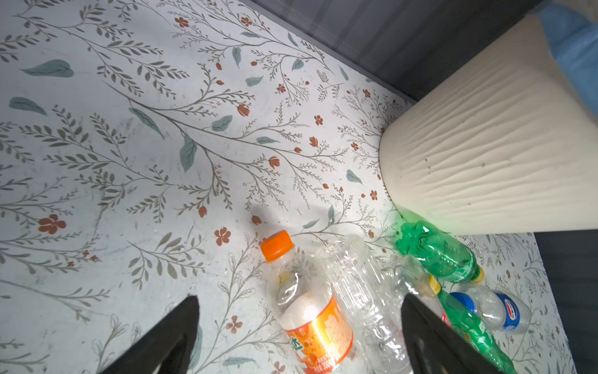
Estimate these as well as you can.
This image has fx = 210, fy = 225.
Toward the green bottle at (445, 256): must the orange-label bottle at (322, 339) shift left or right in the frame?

Right

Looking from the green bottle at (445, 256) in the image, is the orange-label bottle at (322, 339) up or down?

Down

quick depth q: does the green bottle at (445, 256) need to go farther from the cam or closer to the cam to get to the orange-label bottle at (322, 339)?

Closer

